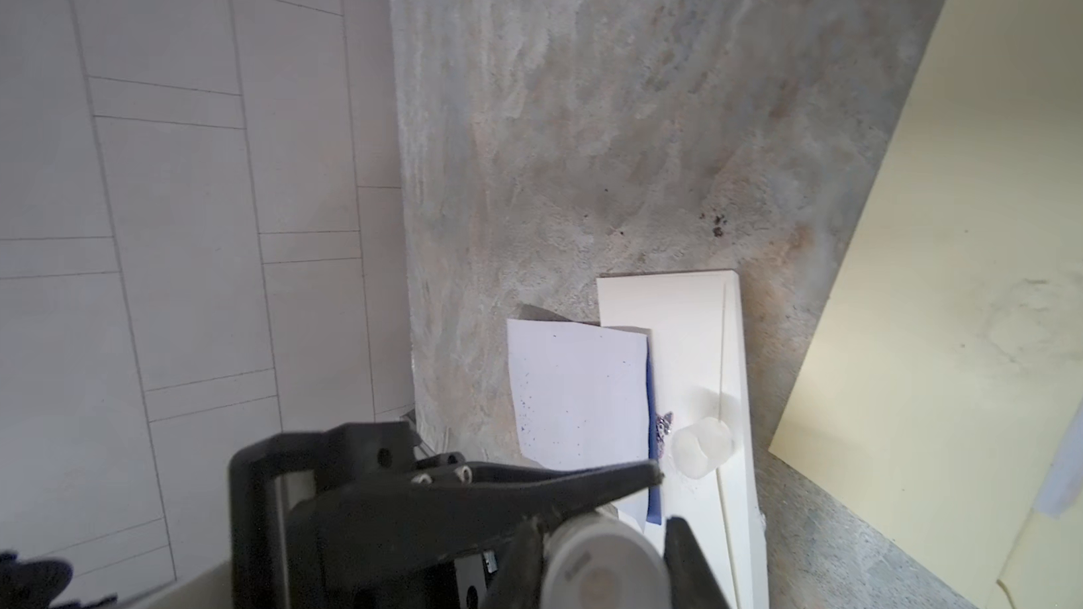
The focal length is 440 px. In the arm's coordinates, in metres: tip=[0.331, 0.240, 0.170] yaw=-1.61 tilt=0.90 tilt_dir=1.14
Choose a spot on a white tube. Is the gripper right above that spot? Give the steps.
White tube: pixel (602, 588)
Going straight down, the gripper lands at: (859, 371)
Error right in the picture ≈ 0.014 m (as if seen from straight overhead; perspective puts the point's pixel left of the landing spot)
Error up in the picture ≈ 0.005 m (as if seen from straight overhead; perspective puts the point's pixel below the landing spot)
Picture right, in the arm's axes = (cos(yaw), sin(yaw)) = (cos(-1.61), sin(-1.61)) = (-0.039, -0.999)
Picture up, in the arm's axes = (-sin(yaw), cos(yaw)) = (0.999, -0.039)
Move = error right × picture right + error up × picture up = 0.014 × (-0.039, -0.999) + 0.005 × (0.999, -0.039) = (0.004, -0.014) m
New position = tip + move = (0.331, 0.240) + (0.004, -0.014) = (0.335, 0.226) m
Length of the move = √(0.004² + (-0.014)²) = 0.015 m
Lined up (within 0.02 m)? 0.015 < 0.02, so yes
